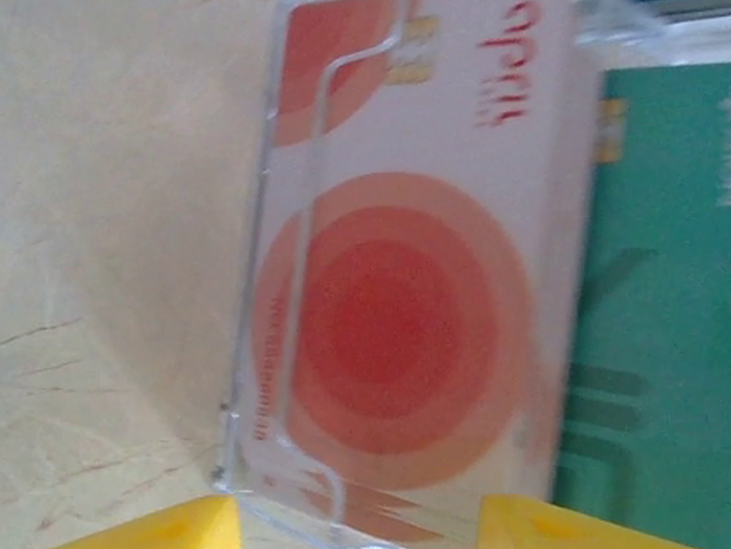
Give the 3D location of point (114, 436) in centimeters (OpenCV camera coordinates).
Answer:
(-4.4, 2.9, 11.5)

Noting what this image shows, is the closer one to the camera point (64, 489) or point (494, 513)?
point (494, 513)

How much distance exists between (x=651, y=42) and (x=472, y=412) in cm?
7.1

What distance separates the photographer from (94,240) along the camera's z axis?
0.110 meters

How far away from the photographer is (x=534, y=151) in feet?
0.334

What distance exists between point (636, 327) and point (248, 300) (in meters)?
0.071

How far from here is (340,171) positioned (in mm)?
119

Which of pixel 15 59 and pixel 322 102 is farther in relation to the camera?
pixel 322 102

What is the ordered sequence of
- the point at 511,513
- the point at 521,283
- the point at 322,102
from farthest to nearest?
the point at 322,102 → the point at 521,283 → the point at 511,513

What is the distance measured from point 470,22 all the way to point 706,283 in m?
0.056

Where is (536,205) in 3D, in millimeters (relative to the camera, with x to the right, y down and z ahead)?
(26, -11, 101)

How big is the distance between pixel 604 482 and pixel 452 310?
1.49 inches

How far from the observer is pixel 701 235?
104mm

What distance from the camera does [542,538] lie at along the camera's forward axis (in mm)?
75

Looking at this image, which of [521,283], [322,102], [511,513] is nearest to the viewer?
[511,513]

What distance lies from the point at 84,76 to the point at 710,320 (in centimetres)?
10.8

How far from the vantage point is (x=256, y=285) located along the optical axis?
129 millimetres

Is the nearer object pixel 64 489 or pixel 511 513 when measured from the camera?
pixel 511 513

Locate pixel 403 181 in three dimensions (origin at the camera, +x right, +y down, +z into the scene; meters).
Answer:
(0.007, -0.016, 0.112)

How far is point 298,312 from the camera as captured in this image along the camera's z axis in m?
0.121

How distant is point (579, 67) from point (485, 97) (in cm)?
1.5

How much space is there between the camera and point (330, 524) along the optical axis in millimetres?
116

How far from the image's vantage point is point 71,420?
110mm
